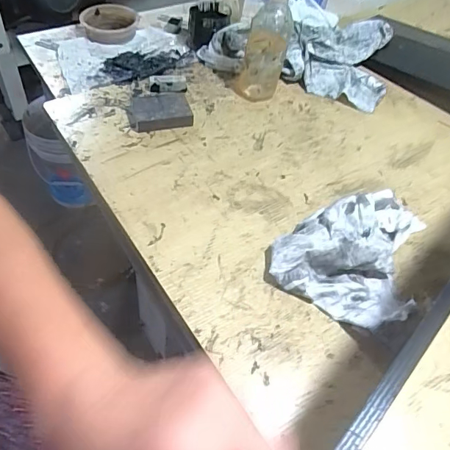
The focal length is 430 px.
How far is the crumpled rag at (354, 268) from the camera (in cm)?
59.1
